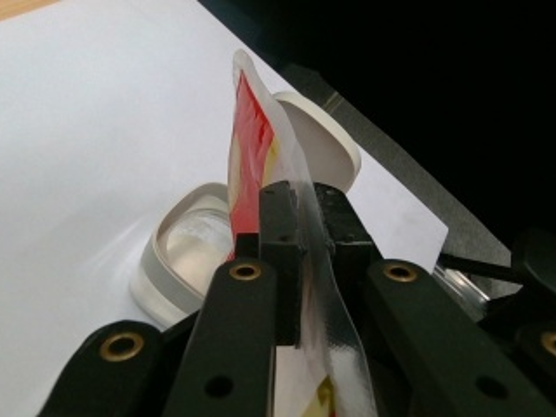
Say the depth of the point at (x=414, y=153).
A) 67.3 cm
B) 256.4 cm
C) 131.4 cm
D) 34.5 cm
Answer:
C) 131.4 cm
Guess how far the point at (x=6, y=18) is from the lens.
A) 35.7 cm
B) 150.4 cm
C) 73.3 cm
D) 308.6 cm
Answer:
A) 35.7 cm
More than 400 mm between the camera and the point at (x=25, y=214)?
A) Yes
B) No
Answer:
B) No
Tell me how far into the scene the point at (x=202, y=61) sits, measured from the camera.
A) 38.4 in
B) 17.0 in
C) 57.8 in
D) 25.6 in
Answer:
B) 17.0 in
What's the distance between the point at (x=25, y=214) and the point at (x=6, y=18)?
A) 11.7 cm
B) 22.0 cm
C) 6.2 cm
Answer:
B) 22.0 cm
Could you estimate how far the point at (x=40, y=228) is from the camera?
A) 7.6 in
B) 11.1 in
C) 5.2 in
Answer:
B) 11.1 in
